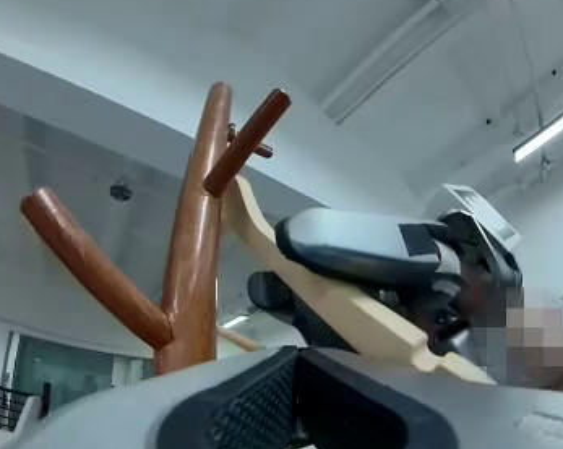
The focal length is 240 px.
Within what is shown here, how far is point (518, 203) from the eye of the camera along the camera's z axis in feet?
8.450

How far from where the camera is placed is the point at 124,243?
9.741 feet

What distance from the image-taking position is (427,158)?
2.576 metres

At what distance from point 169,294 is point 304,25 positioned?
2.199 metres

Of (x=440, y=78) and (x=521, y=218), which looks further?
(x=521, y=218)

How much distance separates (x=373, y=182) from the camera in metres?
1.958

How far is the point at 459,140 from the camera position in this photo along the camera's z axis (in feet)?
7.749

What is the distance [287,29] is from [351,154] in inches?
44.76

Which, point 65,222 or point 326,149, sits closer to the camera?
point 65,222

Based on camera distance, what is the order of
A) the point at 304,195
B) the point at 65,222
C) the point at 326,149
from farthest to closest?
the point at 326,149, the point at 304,195, the point at 65,222

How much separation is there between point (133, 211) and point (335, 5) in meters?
2.749

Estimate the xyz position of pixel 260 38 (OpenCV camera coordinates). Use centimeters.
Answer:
(-18.1, -148.4, 168.3)

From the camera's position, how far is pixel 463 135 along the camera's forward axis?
7.581 ft

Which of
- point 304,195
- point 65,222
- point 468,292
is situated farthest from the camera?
point 304,195

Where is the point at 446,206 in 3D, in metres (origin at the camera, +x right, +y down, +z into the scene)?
(0.120, -0.014, 0.156)

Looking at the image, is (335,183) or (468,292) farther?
(335,183)

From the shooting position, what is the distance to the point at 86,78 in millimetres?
633

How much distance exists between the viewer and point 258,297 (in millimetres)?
144

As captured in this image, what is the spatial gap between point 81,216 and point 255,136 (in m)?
3.341

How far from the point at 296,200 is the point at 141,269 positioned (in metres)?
3.407

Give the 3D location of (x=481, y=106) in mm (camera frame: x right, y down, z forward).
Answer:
(2107, -1287, 2008)

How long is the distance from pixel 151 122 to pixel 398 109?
2.216 meters

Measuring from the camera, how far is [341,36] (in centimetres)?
168.0
